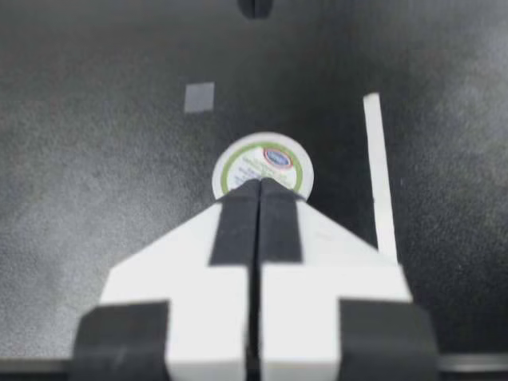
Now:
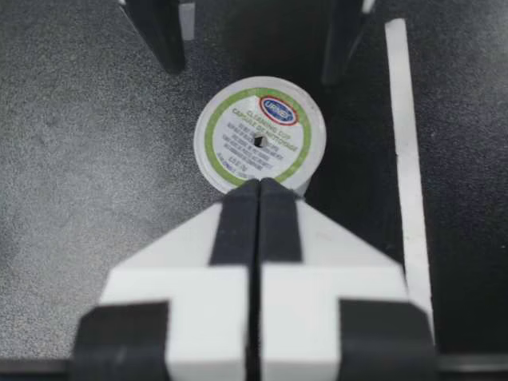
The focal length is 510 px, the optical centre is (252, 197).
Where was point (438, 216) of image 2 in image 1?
[407, 244]
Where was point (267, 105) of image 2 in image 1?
[269, 154]
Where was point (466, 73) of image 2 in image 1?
[427, 134]
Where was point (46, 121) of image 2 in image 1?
[92, 172]
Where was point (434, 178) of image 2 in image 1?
[403, 214]
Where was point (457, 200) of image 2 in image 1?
[422, 231]
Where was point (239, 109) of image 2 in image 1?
[247, 157]
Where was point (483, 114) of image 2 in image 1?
[441, 165]
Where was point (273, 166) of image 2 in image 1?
hidden
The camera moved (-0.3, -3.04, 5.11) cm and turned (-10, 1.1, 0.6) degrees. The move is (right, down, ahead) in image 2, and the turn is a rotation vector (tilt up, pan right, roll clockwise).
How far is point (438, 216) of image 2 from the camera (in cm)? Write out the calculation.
Same point in image 1: (407, 244)
Lens distortion: small
With the camera's turn undone = (407, 244) rotated by (10, -1.1, -0.6) degrees = (396, 153)
Shift in y = 153 - 216 = -63 px
Pixels from centre = 153 - 197 = -44 px
Depth = (focal length * move down - pixels from centre * move ahead) / shift = (510 * (-3.04) - (-44) * 5.11) / (-63) = (-1550.4 - (-224.84)) / (-63) = -1325.56 / (-63) = 21.0 cm
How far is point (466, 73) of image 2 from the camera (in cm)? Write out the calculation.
Same point in image 1: (427, 134)
Lens distortion: small
With the camera's turn undone = (427, 134) rotated by (10, -1.1, -0.6) degrees = (421, 40)
Shift in x = 421 - 466 = -45 px
Pixels from centre = 421 - 252 = 169 px
Depth = (focal length * move right - pixels from centre * move ahead) / shift = (510 * (-0.3) - 169 * 5.11) / (-45) = (-153 - 863.59) / (-45) = -1016.59 / (-45) = 22.6 cm
